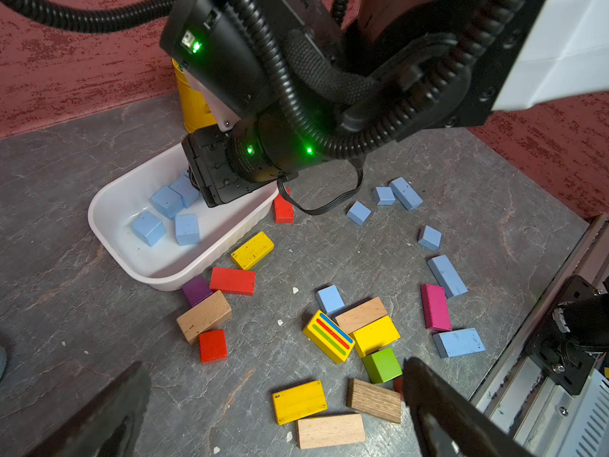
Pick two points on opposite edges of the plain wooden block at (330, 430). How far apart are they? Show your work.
Physical span ≈ 7.5 cm
Edge pixels: (298, 434), (363, 427)
Apparent span = √((363 − 298)² + (434 − 427)²) = 65 px
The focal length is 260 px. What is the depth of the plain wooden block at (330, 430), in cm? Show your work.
Distance from the camera = focal length × physical span ÷ apparent span = 260 × 7.5 ÷ 65 = 30.0 cm
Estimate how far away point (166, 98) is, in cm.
53.8
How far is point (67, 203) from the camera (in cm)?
39.0
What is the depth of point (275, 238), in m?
0.41
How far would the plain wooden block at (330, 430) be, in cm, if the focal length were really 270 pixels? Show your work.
Distance from the camera = focal length × physical span ÷ apparent span = 270 × 7.5 ÷ 65 = 31.2 cm
